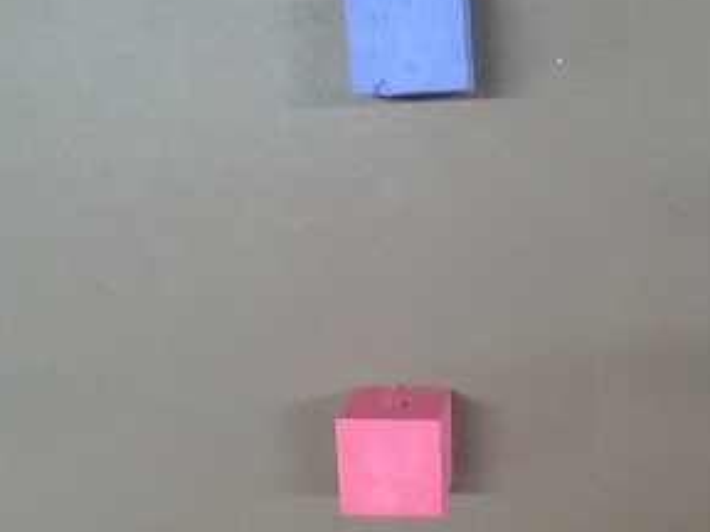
(1) Quick sanity check: the spot at pixel [398, 481] more than 1.2 meters out from the camera?
Solution: no
(2) distance camera the spot at pixel [163, 57]
Use a full sentence.
Solution: The camera sees the spot at pixel [163, 57] at a depth of 0.586 meters.
(3) Please estimate how far the spot at pixel [163, 57] lies from the spot at pixel [82, 348]. Use a full sentence.
Solution: As the crow flies, the spot at pixel [163, 57] to the spot at pixel [82, 348] is 0.188 meters.
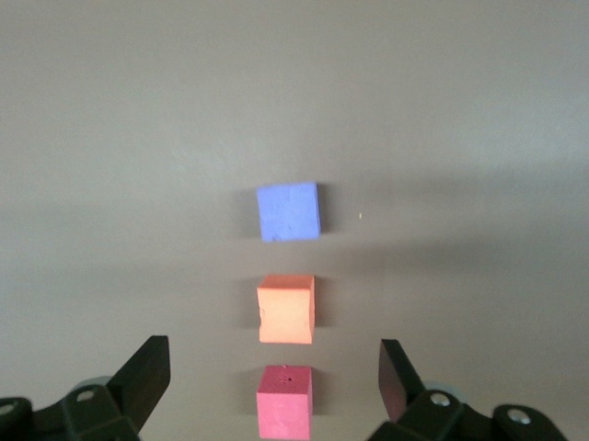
(4) Quick sanity check: the spot at pixel [426, 224] more than 0.9 meters out from the camera?
Solution: no
(5) distance camera the spot at pixel [247, 412]
Use a full sentence.
Solution: The camera sees the spot at pixel [247, 412] at a depth of 0.479 meters.
(6) Please estimate how far the spot at pixel [81, 203] lies from the spot at pixel [139, 184]. Use a full sentence.
Solution: As the crow flies, the spot at pixel [81, 203] to the spot at pixel [139, 184] is 0.085 meters.
